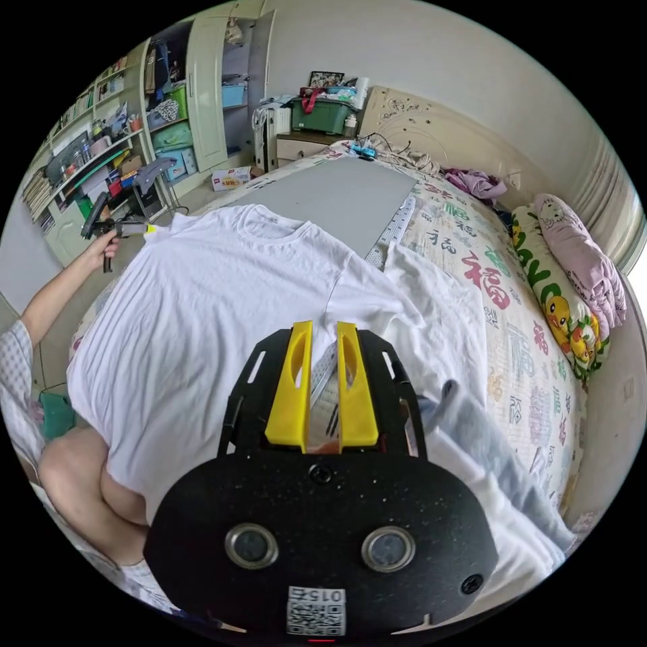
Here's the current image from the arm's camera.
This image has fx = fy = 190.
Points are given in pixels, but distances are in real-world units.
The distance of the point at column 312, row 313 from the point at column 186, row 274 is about 30 cm.
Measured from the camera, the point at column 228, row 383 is 27 cm away.
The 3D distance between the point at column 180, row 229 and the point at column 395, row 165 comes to 136 cm.
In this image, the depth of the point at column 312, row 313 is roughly 34 cm.
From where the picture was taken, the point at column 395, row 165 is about 97 cm away.
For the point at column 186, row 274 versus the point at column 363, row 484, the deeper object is the point at column 186, row 274.
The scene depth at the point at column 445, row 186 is 93 cm.
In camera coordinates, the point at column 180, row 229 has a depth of 43 cm.
